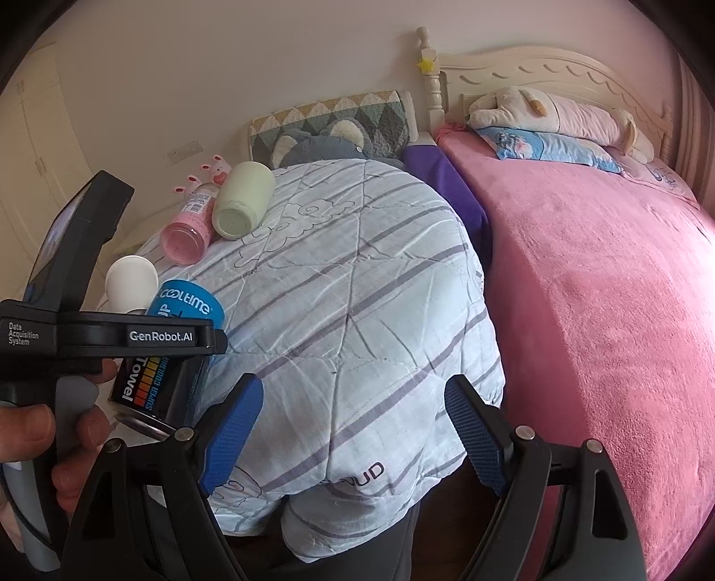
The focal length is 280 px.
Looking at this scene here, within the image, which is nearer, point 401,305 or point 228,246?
point 401,305

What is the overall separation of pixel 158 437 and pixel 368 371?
14.4cm

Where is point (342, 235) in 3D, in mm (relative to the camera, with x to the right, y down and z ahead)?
(-10, -73, 278)

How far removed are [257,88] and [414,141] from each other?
0.788m

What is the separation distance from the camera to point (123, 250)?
1.222 m

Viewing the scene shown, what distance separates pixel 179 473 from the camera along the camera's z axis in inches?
2.12

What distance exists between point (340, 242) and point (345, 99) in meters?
1.039

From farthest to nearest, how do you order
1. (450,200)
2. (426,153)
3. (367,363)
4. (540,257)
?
(426,153) > (450,200) > (540,257) > (367,363)

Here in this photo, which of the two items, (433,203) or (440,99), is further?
(440,99)

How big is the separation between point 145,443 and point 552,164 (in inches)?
46.21

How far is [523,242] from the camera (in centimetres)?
46.1

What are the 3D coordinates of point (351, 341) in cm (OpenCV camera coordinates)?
(-0.1, 2.4, 18.6)

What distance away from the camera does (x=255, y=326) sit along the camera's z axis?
0.213 metres

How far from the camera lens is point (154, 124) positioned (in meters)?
1.014

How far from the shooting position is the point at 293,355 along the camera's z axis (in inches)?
7.27

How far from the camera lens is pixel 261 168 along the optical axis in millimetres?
343

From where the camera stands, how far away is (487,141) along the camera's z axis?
80.4 centimetres
